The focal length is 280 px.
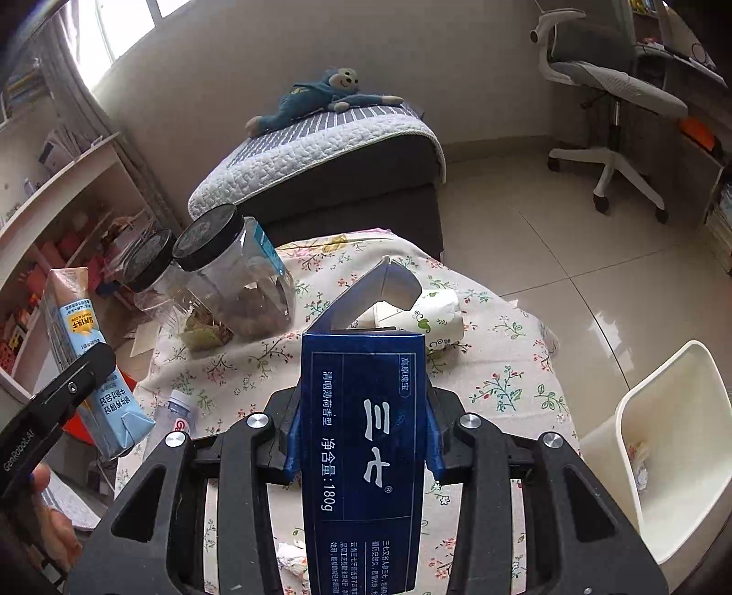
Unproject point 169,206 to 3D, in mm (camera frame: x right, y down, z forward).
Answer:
(-979, -462, 1106)

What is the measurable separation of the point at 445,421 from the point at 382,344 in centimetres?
3.3

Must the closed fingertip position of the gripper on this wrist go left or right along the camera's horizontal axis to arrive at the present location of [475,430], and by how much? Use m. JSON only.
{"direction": "right", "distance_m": 0.031}

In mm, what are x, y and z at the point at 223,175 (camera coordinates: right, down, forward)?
(-319, -275, 531)

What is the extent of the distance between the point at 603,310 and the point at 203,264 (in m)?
0.78

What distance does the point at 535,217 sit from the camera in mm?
752

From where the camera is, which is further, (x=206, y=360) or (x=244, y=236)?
(x=206, y=360)

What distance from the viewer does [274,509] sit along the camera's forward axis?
8.28 inches

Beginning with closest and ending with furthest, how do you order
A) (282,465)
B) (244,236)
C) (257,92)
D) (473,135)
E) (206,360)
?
1. (282,465)
2. (244,236)
3. (206,360)
4. (257,92)
5. (473,135)

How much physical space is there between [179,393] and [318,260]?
272 mm

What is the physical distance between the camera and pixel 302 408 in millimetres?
87

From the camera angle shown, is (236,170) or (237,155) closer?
(236,170)

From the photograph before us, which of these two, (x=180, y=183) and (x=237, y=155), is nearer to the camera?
(x=237, y=155)

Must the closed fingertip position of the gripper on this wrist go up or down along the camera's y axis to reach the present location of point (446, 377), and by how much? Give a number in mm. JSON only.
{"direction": "down", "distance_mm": 40}

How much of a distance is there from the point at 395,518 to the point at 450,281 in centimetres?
32.7

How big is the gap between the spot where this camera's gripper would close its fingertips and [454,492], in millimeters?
158

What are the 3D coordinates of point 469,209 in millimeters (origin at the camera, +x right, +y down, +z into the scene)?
(335, -291, 847)

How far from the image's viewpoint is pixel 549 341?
34.6 centimetres

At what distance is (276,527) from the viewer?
0.20 metres

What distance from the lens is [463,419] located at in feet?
0.26

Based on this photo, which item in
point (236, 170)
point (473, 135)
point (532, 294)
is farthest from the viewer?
point (473, 135)

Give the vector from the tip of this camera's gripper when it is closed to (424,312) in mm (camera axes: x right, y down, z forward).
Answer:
(53, -24, 128)

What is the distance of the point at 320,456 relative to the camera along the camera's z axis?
0.265 ft

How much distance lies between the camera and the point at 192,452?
6.2cm

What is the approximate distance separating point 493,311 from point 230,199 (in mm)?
536

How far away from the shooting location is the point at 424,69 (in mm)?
793

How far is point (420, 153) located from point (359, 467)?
1.708 ft
